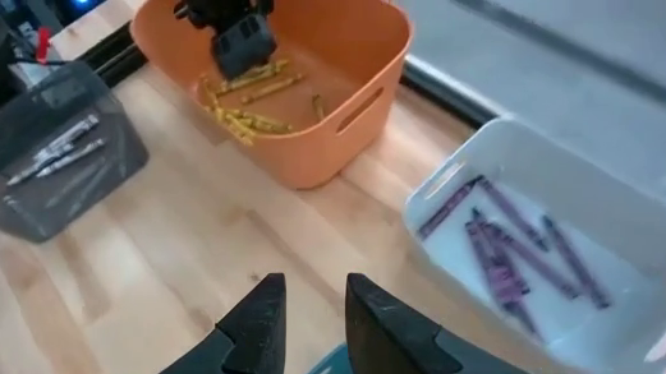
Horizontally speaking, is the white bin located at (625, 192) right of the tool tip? Yes.
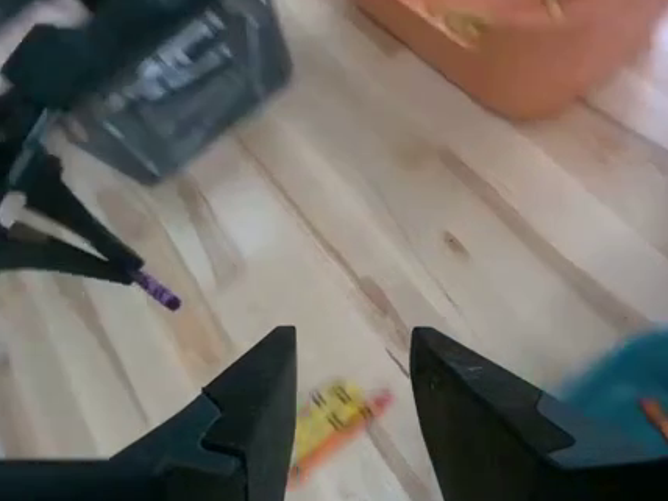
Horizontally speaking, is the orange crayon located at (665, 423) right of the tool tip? Yes.
